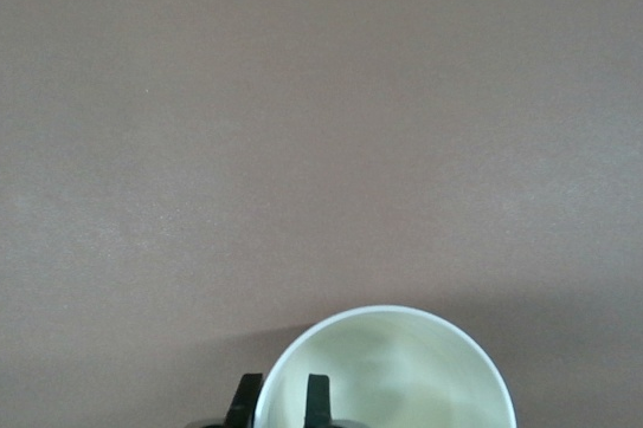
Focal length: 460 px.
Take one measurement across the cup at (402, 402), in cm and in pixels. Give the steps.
Physical size ≈ 8.0 cm
Endpoints: (255, 427), (504, 386)
Size in the image = √((504 − 255)² + (427 − 386)²) = 252 px
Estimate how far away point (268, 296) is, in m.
0.22
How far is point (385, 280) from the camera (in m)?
0.22
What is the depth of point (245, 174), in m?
0.22
